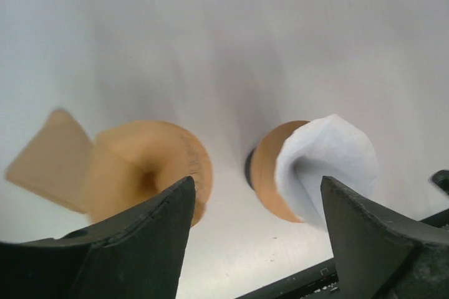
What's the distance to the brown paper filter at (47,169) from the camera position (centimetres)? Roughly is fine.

37 cm.

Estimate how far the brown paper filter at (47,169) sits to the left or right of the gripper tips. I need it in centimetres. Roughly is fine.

30 cm left.

